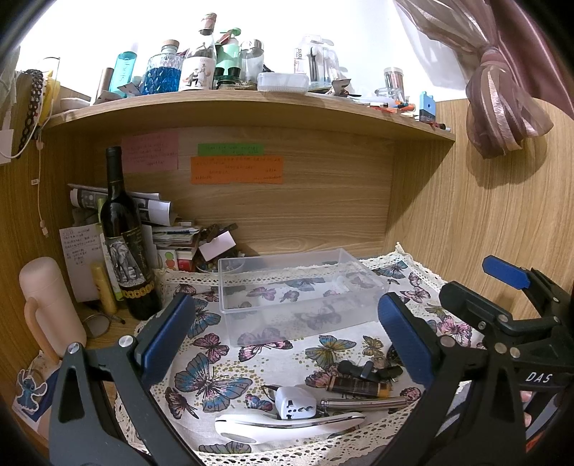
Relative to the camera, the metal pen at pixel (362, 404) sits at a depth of 0.181 m.
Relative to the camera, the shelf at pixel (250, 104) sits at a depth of 0.255 m.
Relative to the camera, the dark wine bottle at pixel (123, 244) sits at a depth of 0.262 m.
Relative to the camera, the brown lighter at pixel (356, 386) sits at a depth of 0.206 m.
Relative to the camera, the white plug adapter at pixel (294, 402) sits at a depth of 0.168 m.
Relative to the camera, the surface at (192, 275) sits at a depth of 0.391 m.
